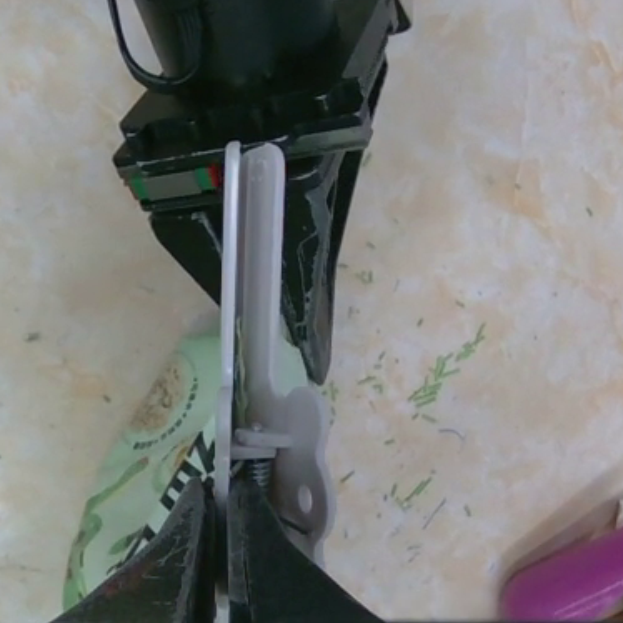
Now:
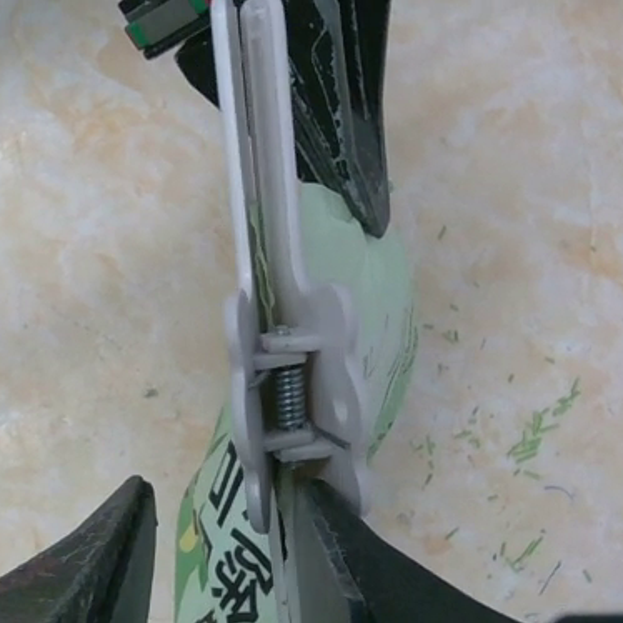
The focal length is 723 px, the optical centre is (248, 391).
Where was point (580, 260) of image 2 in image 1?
[503, 198]
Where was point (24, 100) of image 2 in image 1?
out of view
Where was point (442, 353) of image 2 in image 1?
[354, 296]
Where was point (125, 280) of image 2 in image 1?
out of view
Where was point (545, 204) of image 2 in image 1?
[477, 133]
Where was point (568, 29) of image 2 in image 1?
out of view
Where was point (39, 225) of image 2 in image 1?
out of view
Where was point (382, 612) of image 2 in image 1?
on the gripper
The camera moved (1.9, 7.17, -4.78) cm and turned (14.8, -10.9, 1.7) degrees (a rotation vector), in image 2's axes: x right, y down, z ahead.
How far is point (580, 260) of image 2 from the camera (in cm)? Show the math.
In image 1: (503, 198)
Lens distortion: small
With the camera's turn undone = (503, 198) rotated by (-14.8, 10.9, -1.7) degrees = (654, 371)
Shift in y = 371 − 260 = 111 px
Pixels from centre = 371 − 391 = -20 px
Depth = (focal length × move down − pixels from centre × move ahead) ÷ shift = (723 × 7.17 − (-20) × (-4.78)) ÷ 111 = (5183.91 − 95.6) ÷ 111 = 5088.31 ÷ 111 = 45.8 cm
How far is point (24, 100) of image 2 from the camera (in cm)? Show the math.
In image 1: out of view, so can't triangulate
Estimated depth ≈ 42.5 cm
